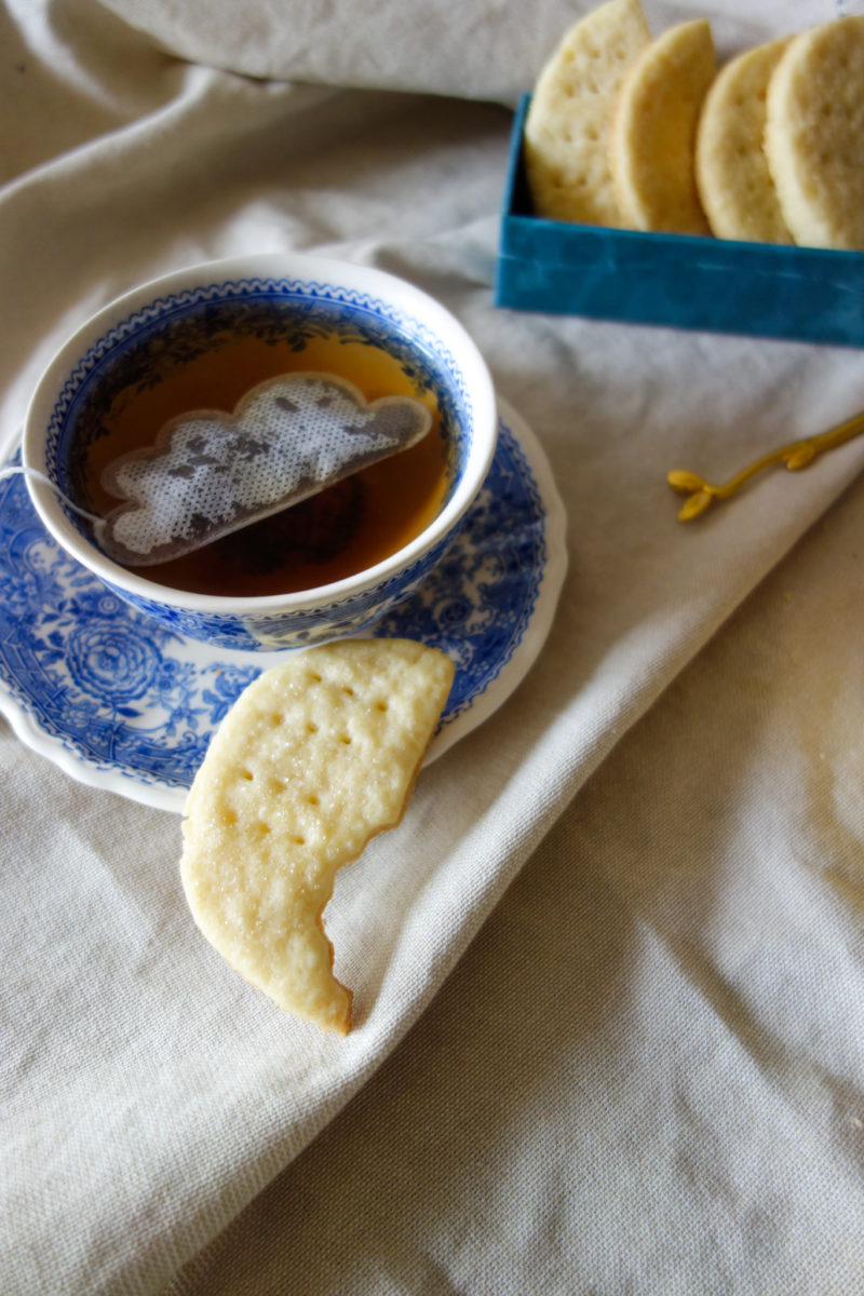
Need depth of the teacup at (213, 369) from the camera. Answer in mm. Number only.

278

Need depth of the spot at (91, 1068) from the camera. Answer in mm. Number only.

222

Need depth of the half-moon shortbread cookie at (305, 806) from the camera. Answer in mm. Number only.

226

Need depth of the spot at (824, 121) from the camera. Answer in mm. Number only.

286

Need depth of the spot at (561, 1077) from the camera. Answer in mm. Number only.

227

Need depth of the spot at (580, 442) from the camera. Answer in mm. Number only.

304

